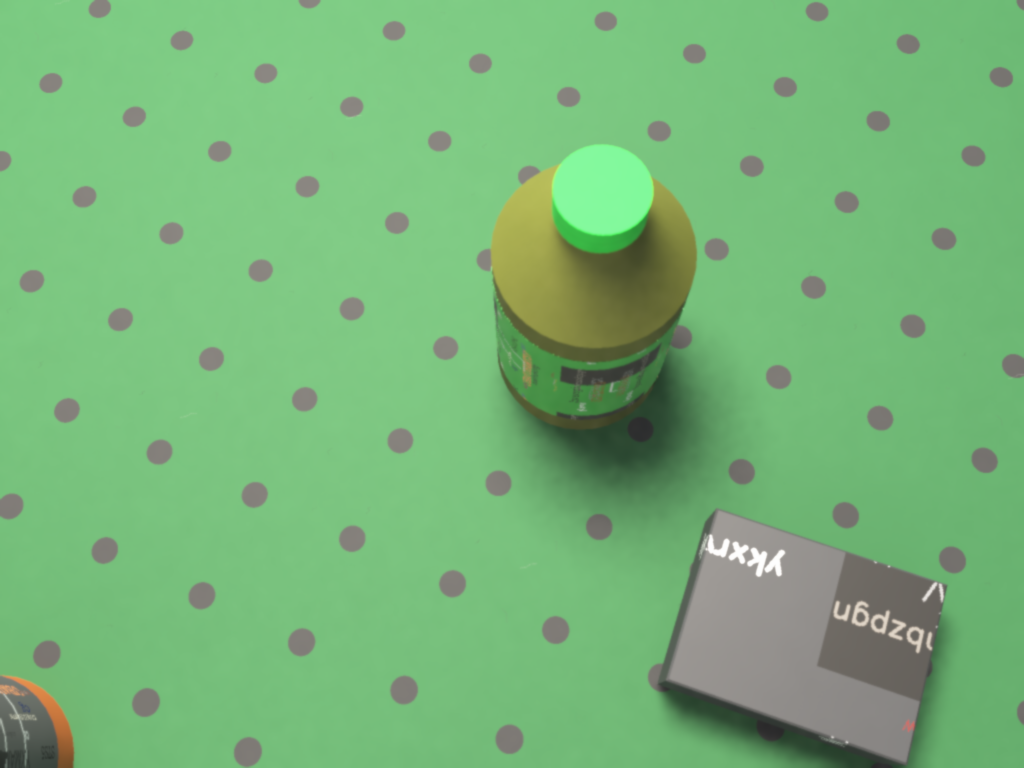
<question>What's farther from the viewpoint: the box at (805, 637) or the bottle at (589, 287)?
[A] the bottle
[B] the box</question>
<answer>[B] the box</answer>
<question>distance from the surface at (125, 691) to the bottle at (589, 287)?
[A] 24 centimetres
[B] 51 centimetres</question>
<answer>[A] 24 centimetres</answer>
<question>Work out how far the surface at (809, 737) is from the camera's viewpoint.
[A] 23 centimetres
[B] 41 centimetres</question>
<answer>[B] 41 centimetres</answer>
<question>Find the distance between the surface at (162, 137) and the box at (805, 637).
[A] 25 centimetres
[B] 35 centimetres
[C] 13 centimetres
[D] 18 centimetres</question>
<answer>[B] 35 centimetres</answer>
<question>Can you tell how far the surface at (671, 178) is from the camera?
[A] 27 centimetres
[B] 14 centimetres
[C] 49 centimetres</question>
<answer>[C] 49 centimetres</answer>
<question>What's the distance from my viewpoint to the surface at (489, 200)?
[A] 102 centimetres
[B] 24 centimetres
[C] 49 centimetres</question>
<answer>[C] 49 centimetres</answer>
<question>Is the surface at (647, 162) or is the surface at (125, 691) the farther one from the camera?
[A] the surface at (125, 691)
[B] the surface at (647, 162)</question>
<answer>[B] the surface at (647, 162)</answer>
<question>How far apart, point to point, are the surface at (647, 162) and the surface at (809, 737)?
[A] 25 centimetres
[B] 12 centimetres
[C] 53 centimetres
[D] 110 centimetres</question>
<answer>[A] 25 centimetres</answer>
